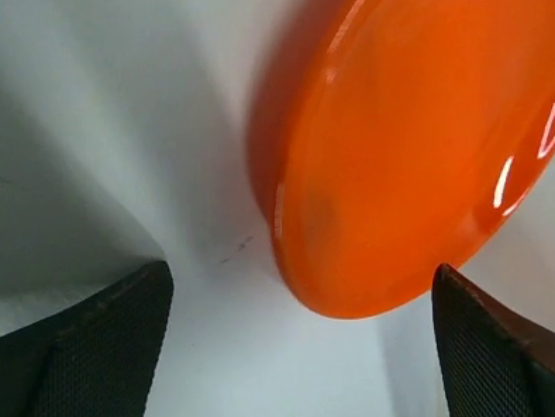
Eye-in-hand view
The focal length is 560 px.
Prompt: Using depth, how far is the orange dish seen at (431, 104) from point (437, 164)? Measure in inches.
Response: Approx. 1 in.

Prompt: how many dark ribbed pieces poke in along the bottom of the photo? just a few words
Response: two of them

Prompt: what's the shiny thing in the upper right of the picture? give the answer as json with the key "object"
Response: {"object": "orange dish"}

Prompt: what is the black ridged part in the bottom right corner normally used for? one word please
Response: gripping

